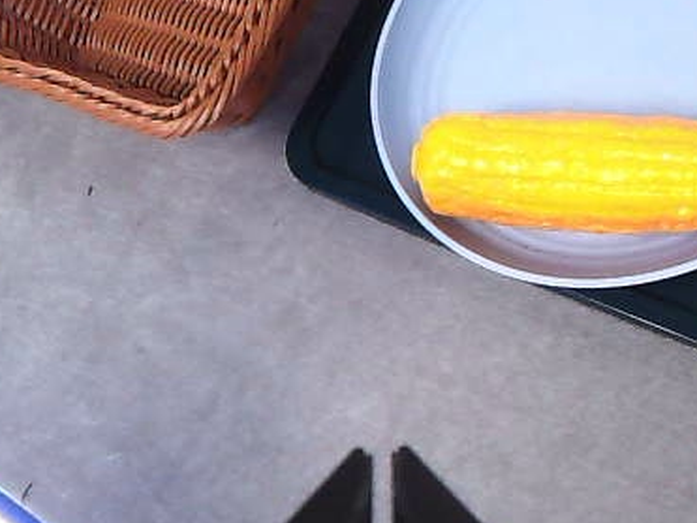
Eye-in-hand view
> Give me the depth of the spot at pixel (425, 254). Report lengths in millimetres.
Estimated at 367 millimetres.
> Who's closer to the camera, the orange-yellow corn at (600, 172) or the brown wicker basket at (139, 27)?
The orange-yellow corn.
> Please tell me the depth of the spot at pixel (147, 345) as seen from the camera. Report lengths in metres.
0.411 metres, roughly.
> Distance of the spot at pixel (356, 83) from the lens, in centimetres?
It's 41.0 centimetres away.
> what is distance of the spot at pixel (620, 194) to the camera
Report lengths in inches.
The camera is 11.7 inches from the spot at pixel (620, 194).
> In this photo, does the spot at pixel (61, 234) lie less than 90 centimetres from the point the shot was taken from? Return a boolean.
True
